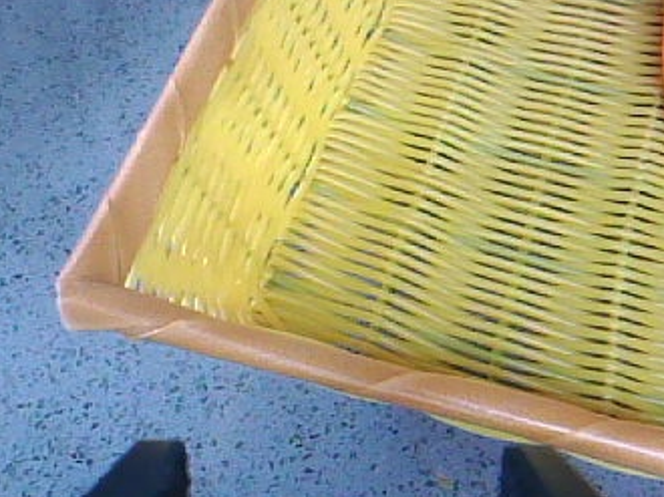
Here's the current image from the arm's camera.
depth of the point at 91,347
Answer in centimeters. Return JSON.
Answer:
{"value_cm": 32.1}
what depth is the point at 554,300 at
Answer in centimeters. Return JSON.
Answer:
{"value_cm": 30.7}
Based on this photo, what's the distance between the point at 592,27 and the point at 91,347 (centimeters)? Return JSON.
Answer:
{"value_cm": 22.0}
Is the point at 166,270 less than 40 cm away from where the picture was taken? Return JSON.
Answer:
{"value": true}
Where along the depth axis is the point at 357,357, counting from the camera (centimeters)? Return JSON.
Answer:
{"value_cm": 23.1}
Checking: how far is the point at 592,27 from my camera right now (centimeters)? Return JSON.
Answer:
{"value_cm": 38.0}
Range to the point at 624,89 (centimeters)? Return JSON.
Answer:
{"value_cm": 36.2}
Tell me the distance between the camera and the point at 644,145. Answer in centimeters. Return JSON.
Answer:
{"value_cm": 34.5}
